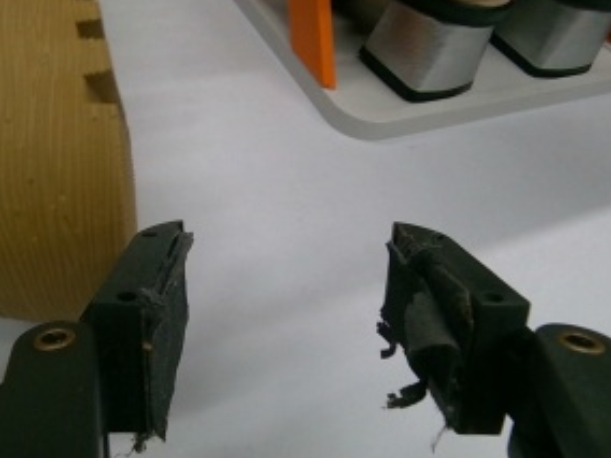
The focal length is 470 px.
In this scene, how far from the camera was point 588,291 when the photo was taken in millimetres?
216

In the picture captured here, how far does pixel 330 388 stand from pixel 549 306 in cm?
10.6

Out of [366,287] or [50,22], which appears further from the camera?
[366,287]

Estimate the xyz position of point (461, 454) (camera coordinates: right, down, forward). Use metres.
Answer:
(0.050, 0.073, 0.157)

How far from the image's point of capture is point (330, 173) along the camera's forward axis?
0.225 metres

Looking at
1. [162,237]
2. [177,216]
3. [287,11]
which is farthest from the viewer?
[287,11]

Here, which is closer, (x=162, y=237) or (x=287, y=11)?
(x=162, y=237)

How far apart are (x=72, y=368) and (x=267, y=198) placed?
152 mm

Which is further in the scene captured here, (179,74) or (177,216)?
(179,74)

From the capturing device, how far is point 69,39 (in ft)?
0.349

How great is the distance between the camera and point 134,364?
7.0cm

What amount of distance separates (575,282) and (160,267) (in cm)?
19.8

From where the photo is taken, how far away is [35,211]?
0.311ft

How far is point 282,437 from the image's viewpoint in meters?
0.145

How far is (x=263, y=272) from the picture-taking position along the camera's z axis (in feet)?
0.596

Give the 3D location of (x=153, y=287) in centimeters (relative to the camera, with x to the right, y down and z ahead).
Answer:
(-2.5, 1.0, 7.5)

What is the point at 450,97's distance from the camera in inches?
10.64

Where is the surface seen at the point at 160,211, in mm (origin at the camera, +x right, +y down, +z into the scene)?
(-60, -7, 188)

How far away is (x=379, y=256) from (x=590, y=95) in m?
0.218

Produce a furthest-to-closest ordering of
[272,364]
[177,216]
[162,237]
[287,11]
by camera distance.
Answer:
[287,11], [177,216], [272,364], [162,237]

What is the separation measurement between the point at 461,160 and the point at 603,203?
0.075 metres

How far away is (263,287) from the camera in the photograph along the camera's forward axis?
0.583 ft

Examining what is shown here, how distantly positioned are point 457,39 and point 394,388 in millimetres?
171
